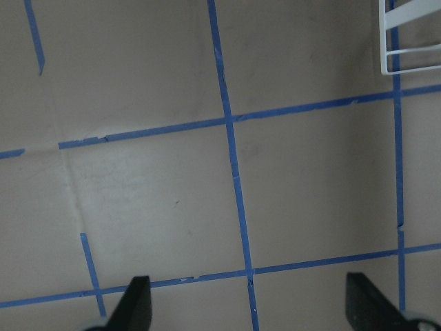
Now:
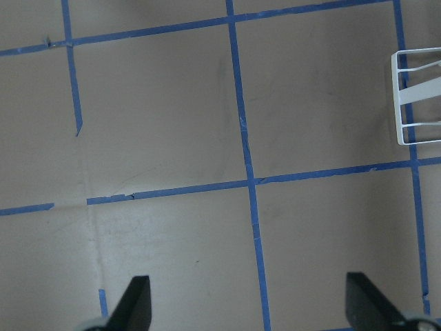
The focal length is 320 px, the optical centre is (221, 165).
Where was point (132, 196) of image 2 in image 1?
[106, 139]
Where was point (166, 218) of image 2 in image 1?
[142, 160]
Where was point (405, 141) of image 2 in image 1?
[389, 70]
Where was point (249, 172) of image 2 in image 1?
[226, 109]
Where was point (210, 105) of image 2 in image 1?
[182, 36]
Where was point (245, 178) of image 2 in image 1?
[222, 115]
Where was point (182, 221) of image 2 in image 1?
[160, 162]
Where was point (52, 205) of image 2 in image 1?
[23, 150]
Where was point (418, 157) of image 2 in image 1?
[402, 87]
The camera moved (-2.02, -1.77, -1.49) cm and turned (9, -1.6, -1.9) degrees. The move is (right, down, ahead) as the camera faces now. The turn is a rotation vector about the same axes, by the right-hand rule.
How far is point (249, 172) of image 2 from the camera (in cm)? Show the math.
In image 1: (226, 109)
Lens distortion: small
Without the rotation = (226, 109) rotated by (-9, 1.6, 1.9) degrees = (236, 160)
Parallax in x = 236 - 249 = -13 px
Pixels from centre = 236 - 221 = 15 px
Depth = (focal length · move right - pixels from centre · move ahead) / parallax = (320 · (-2.02) - 15 · (-1.49)) / (-13) = (-646.4 - (-22.35)) / (-13) = -624.05 / (-13) = 48.0 cm
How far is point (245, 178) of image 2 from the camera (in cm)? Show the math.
In image 1: (222, 115)
Lens distortion: small
Without the rotation = (222, 115) rotated by (-9, 1.6, 1.9) degrees = (232, 166)
Parallax in x = 232 - 245 = -13 px
Pixels from centre = 232 - 221 = 11 px
Depth = (focal length · move right - pixels from centre · move ahead) / parallax = (320 · (-2.02) - 11 · (-1.49)) / (-13) = (-646.4 - (-16.39)) / (-13) = -630.01 / (-13) = 48.5 cm
